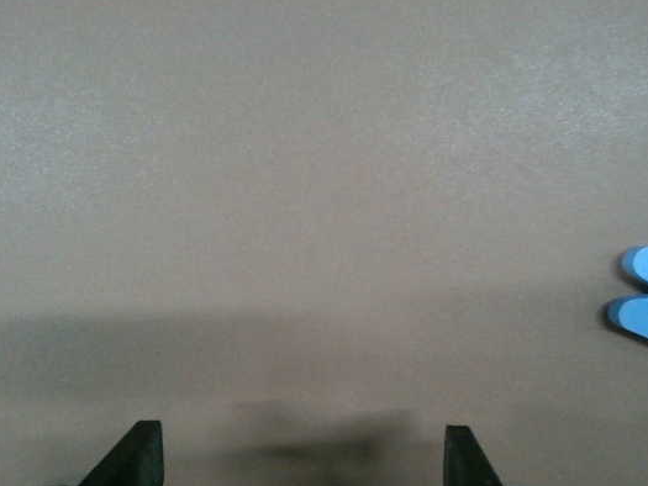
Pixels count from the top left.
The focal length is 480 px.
How far is point (614,30) from where the picture was taken?
a. 27.3 centimetres b. 17.0 centimetres
Answer: b
Depth reading at point (453,276)?
a. 4.1 centimetres b. 17.5 centimetres c. 8.5 centimetres d. 2.0 centimetres
Answer: b
Compute the depth of point (433,30) in camera coordinates.
a. 8.6 centimetres b. 17.2 centimetres
Answer: b
